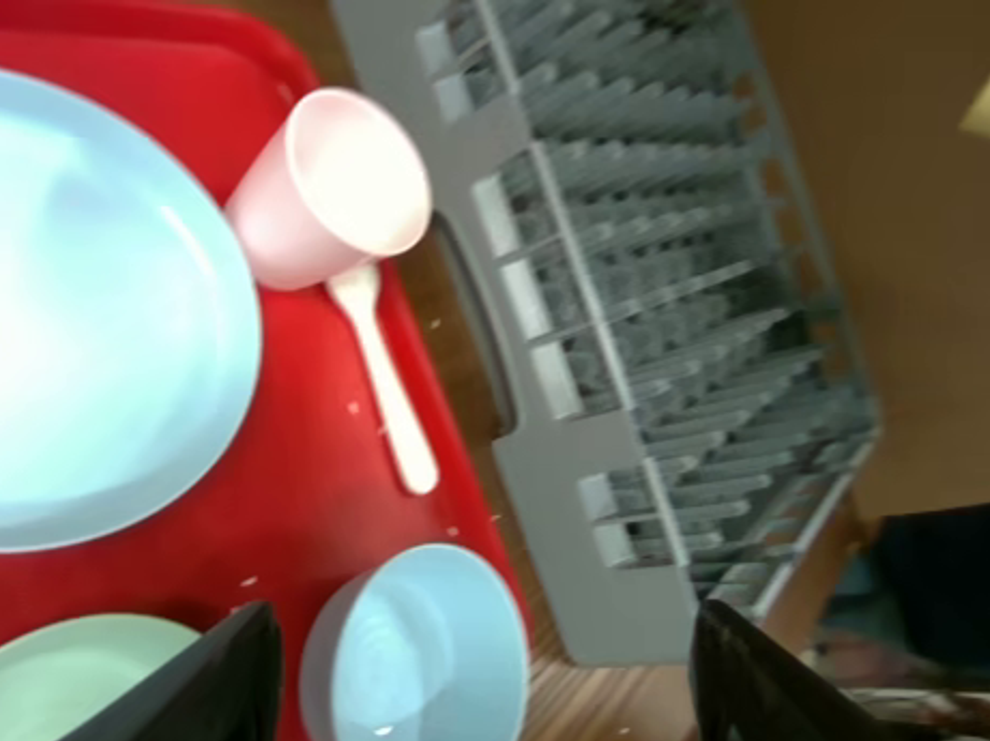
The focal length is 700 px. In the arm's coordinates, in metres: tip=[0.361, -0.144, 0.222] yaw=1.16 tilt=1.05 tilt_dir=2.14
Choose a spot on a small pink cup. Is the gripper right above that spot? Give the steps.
Small pink cup: pixel (351, 200)
Where the gripper would land: (79, 634)
Error right in the picture ~ 0.075 m
Error up in the picture ~ 0.194 m
Picture right, in the arm's axes = (cos(yaw), sin(yaw)) = (cos(1.16), sin(1.16)) = (0.399, 0.917)
Picture up, in the arm's axes = (-sin(yaw), cos(yaw)) = (-0.917, 0.399)
Move = error right * picture right + error up * picture up = 0.075 * (0.399, 0.917) + 0.194 * (-0.917, 0.399) = (-0.148, 0.146) m
New position = tip + move = (0.361, -0.144) + (-0.148, 0.146) = (0.213, 0.002) m
Distance to move = sqrt((-0.148)**2 + 0.146**2) = 0.208 m
Lined up (within 0.02 m)? 0.208 >= 0.02, so no
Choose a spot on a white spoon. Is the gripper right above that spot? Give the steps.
White spoon: pixel (413, 447)
Where the gripper would land: (79, 634)
Error right in the picture ~ 0.160 m
Error up in the picture ~ 0.101 m
Picture right, in the arm's axes = (cos(yaw), sin(yaw)) = (cos(1.16), sin(1.16)) = (0.399, 0.917)
Picture up, in the arm's axes = (-sin(yaw), cos(yaw)) = (-0.917, 0.399)
Move = error right * picture right + error up * picture up = 0.160 * (0.399, 0.917) + 0.101 * (-0.917, 0.399) = (-0.029, 0.187) m
New position = tip + move = (0.361, -0.144) + (-0.029, 0.187) = (0.332, 0.043) m
Distance to move = sqrt((-0.029)**2 + 0.187**2) = 0.189 m
Lined up (within 0.02 m)? 0.189 >= 0.02, so no
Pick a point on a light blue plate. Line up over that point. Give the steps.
Light blue plate: pixel (35, 331)
Where the gripper would land: (79, 634)
Error right in the picture ~ -0.027 m
Error up in the picture ~ 0.113 m
Picture right, in the arm's axes = (cos(yaw), sin(yaw)) = (cos(1.16), sin(1.16)) = (0.399, 0.917)
Picture up, in the arm's axes = (-sin(yaw), cos(yaw)) = (-0.917, 0.399)
Move = error right * picture right + error up * picture up = -0.027 * (0.399, 0.917) + 0.113 * (-0.917, 0.399) = (-0.114, 0.020) m
New position = tip + move = (0.361, -0.144) + (-0.114, 0.020) = (0.247, -0.124) m
Distance to move = sqrt((-0.114)**2 + 0.020**2) = 0.116 m
Lined up to begin with (within 0.02 m)? 0.116 >= 0.02, so no
